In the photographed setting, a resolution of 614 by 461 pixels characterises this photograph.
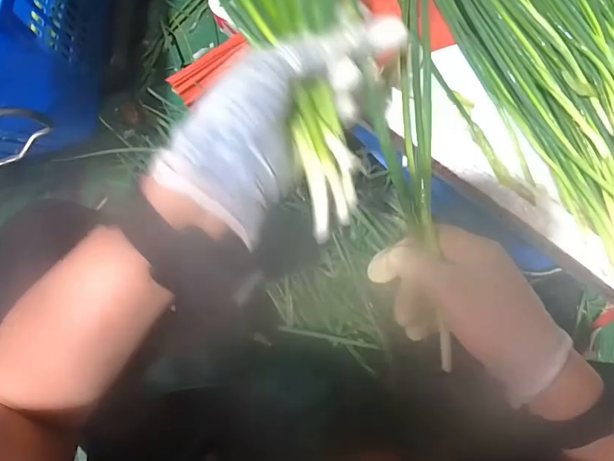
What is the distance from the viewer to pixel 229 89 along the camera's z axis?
216 mm

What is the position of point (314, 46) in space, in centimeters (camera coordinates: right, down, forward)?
(0.1, -9.5, 22.5)

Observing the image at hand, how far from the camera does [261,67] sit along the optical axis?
21.6cm

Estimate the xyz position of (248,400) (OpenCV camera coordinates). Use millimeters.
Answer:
(-51, 130, 340)

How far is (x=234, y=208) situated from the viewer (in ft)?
0.730

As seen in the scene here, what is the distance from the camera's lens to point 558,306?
0.640m

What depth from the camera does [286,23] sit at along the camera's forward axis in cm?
24.8

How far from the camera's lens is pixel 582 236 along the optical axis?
12.10 inches

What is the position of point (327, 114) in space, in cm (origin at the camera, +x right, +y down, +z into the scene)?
(1.0, -6.2, 24.1)

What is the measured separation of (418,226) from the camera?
0.884ft

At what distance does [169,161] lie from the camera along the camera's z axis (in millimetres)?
213

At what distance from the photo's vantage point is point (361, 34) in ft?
0.759
